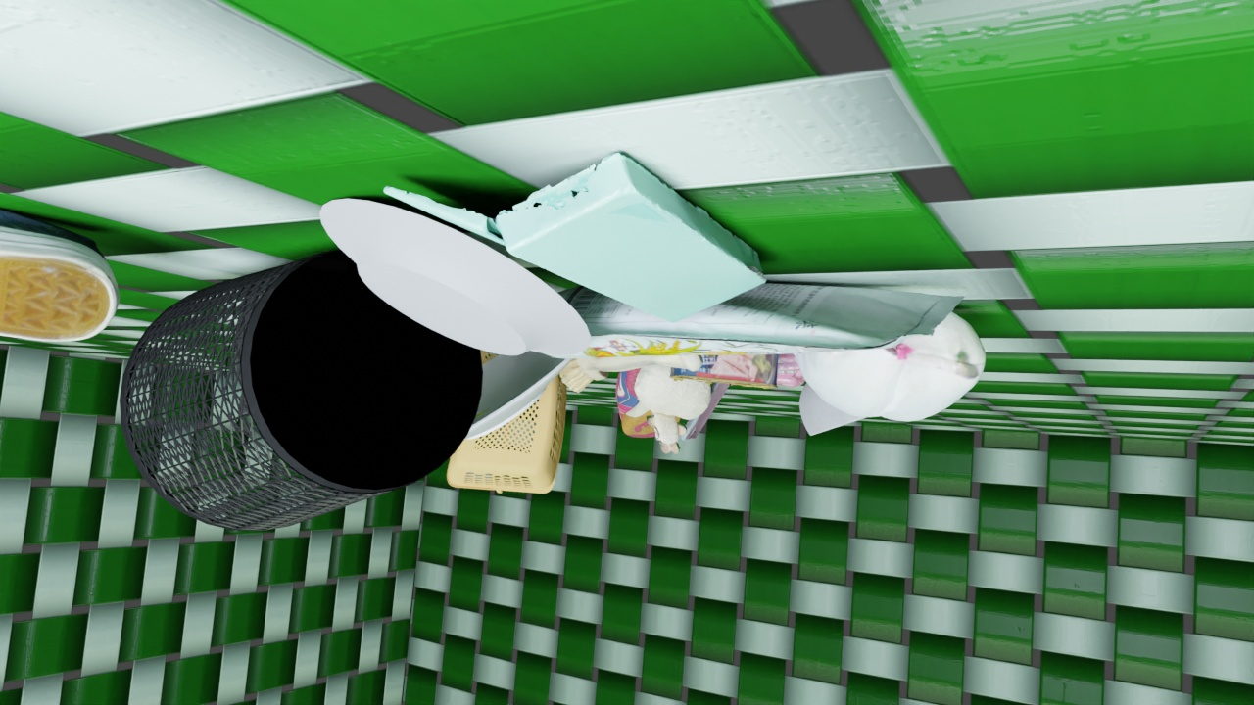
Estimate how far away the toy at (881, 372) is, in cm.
69.9
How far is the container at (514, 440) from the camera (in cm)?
103.7
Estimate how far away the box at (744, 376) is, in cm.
101.7
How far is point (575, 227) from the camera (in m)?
0.441
